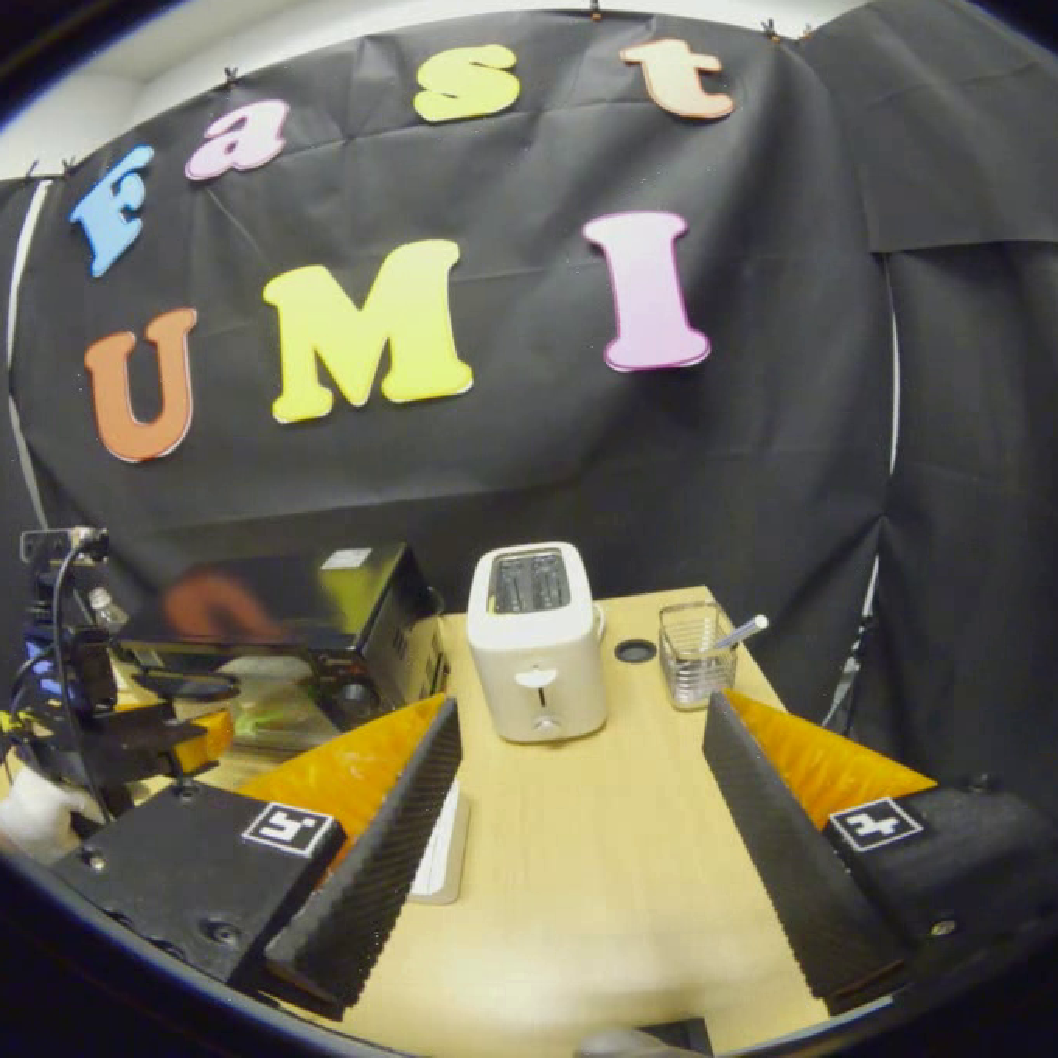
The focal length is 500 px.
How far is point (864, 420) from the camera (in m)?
0.74
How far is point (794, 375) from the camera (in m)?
0.74
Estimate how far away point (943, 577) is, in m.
0.65
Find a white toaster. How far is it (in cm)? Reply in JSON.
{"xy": [532, 612], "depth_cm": 44.8}
